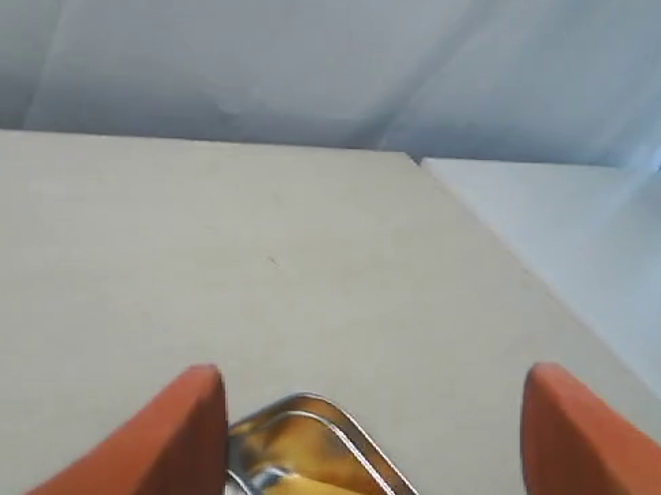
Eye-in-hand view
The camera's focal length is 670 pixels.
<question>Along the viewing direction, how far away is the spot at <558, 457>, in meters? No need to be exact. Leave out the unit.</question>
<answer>0.10</answer>
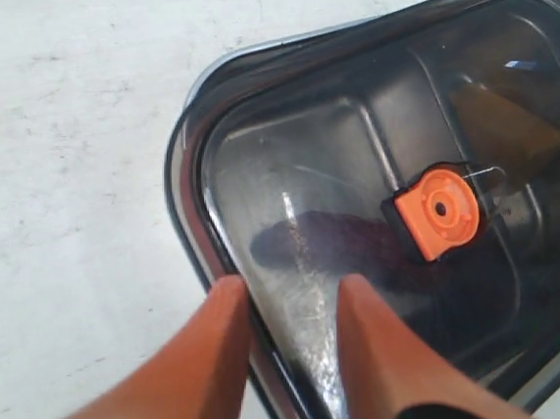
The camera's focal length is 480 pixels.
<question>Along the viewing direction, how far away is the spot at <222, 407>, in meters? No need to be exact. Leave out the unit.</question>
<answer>0.08</answer>
